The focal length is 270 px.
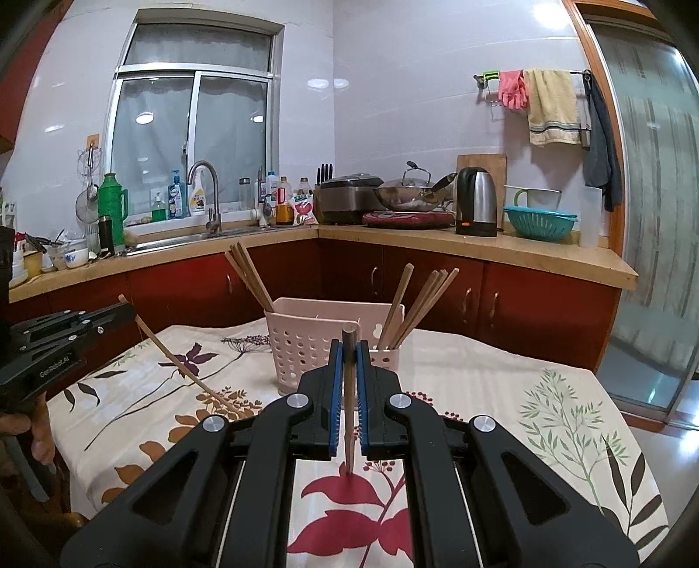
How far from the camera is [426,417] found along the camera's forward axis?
0.226ft

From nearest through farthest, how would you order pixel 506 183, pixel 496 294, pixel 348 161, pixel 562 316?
pixel 562 316 → pixel 496 294 → pixel 506 183 → pixel 348 161

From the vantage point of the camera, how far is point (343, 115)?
165.2cm

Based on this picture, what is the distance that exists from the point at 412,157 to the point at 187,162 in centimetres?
129.0

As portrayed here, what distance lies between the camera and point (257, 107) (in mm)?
1501

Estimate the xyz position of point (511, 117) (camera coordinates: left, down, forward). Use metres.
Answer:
(-0.728, -0.740, 0.888)

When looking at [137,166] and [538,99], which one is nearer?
[538,99]

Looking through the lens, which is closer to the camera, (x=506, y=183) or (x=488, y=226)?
(x=488, y=226)

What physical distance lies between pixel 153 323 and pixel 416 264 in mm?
904

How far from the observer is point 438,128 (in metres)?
1.18

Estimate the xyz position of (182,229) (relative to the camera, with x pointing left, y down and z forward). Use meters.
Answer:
(0.896, -0.276, 1.217)

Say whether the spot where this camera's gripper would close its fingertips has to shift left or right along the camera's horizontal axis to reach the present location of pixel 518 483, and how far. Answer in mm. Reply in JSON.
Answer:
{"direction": "right", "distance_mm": 43}

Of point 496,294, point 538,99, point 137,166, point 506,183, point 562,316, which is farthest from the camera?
point 137,166

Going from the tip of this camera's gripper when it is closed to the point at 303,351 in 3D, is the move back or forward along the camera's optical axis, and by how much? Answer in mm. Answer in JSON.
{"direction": "forward", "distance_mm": 225}

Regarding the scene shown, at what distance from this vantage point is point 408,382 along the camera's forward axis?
42.5cm

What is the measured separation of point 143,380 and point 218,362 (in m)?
0.17

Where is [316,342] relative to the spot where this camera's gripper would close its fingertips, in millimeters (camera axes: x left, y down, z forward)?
(45, 43, 215)

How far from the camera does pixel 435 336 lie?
60.9 cm

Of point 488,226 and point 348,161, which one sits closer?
point 488,226

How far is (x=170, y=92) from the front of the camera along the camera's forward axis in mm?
1066

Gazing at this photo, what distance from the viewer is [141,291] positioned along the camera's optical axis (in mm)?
690

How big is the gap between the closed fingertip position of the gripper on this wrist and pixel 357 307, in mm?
255

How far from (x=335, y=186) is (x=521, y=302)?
93.6cm

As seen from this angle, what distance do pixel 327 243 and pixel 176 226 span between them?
837 millimetres

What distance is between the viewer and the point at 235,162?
1494 millimetres

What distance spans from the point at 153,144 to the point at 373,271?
1.47m

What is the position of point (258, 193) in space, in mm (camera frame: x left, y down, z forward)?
(527, -504, 1432)
